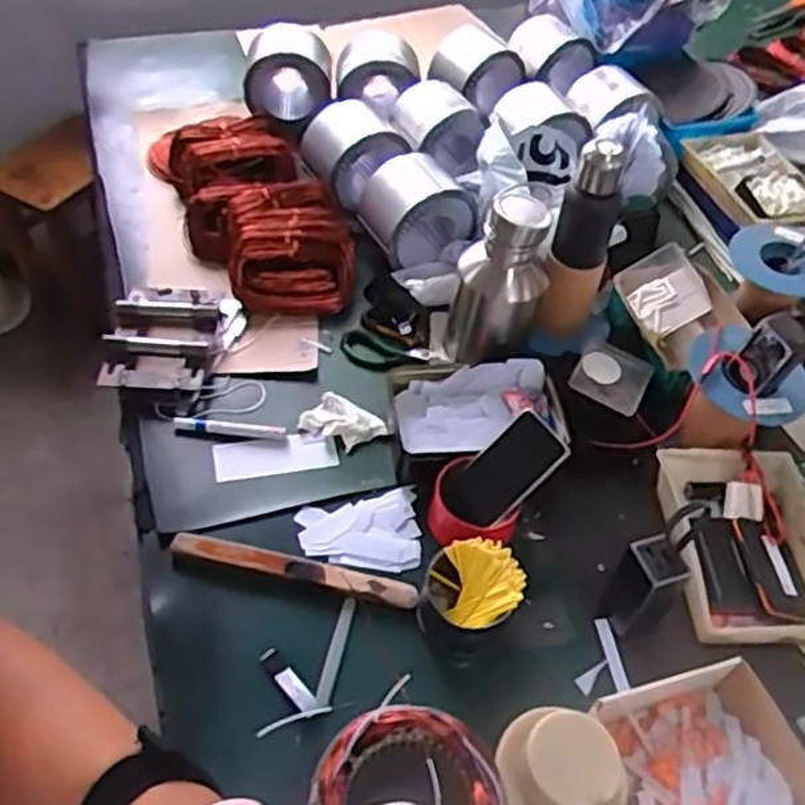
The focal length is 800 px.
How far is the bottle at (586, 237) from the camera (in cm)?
107.5
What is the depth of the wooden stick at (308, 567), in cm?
90.6
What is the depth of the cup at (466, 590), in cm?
86.8
